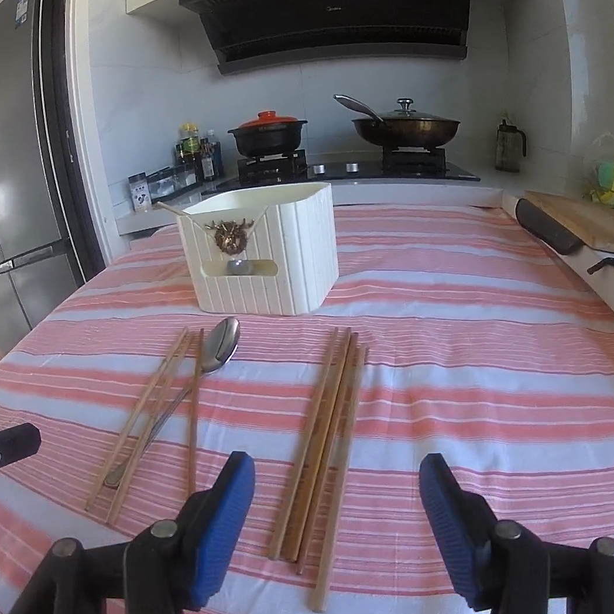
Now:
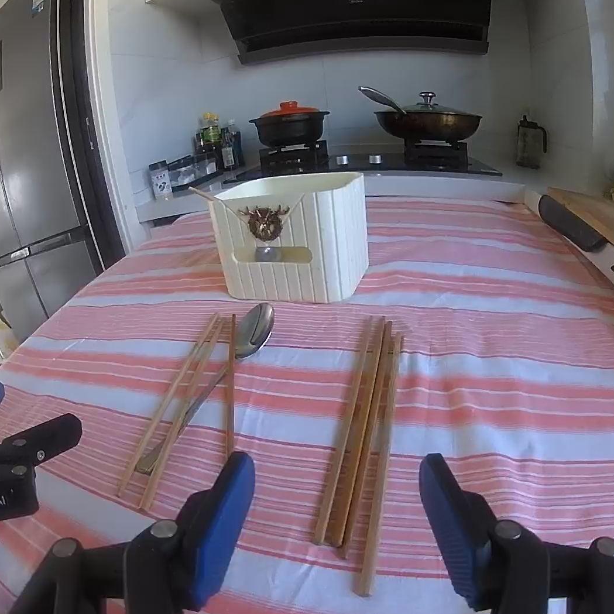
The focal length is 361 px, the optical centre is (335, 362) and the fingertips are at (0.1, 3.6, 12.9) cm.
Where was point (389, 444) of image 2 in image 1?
[347, 458]
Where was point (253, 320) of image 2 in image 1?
[219, 334]
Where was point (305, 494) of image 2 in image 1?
[261, 509]
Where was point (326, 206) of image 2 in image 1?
[290, 218]
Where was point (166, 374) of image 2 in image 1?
[135, 389]
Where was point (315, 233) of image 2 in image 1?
[279, 245]
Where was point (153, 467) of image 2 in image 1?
[119, 481]
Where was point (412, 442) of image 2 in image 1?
[372, 456]
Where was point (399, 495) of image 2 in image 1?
[356, 510]
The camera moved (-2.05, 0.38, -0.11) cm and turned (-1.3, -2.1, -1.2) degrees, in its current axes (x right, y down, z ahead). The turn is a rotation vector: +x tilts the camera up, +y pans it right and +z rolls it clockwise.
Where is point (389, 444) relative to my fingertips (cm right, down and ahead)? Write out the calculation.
Match in image 1: (347, 458)
Lens distortion: small
With the camera's turn undone = (347, 458) rotated by (1.3, 2.1, 1.2) degrees = (358, 450)
Shift in x = 358 - 389 = -31 px
Pixels from centre = 358 - 335 = 23 px
Depth = (focal length * move right - pixels from centre * move ahead) / shift = (361 * (-2.05) - 23 * (-0.11)) / (-31) = (-740.05 - (-2.53)) / (-31) = -737.52 / (-31) = 23.8 cm
Right of the camera ≈ 3.6 cm
Down from the camera ≈ 5.6 cm
From the fingertips = (right, down, depth) - fingertips = (3.6, 5.6, 23.8) - (0.1, 3.6, 12.9) = (3.5, 2.0, 10.9) cm
Between the fingers? no
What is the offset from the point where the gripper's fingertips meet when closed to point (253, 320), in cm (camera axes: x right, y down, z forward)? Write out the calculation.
Match in image 1: (219, 334)
Lens distortion: too large to triangulate
Estimated depth ≈ 34.0 cm
Right of the camera ≈ -7.9 cm
Down from the camera ≈ -4.0 cm
From the fingertips = (right, down, depth) - fingertips = (-7.9, -4.0, 34.0) - (0.1, 3.6, 12.9) = (-8.0, -7.6, 21.1) cm
Between the fingers? no
